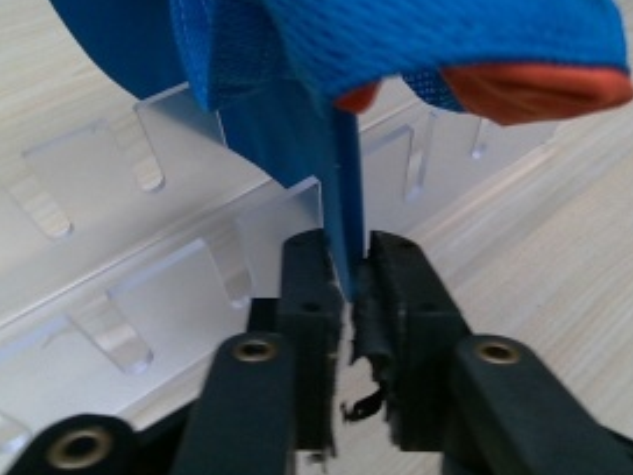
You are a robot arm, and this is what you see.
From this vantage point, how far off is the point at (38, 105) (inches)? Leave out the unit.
11.1
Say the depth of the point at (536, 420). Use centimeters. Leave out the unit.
5.9
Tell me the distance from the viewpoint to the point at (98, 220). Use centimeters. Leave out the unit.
18.9
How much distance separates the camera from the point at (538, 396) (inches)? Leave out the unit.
2.5
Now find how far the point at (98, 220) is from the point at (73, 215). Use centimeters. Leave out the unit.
1.1
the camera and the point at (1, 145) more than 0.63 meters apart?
nope
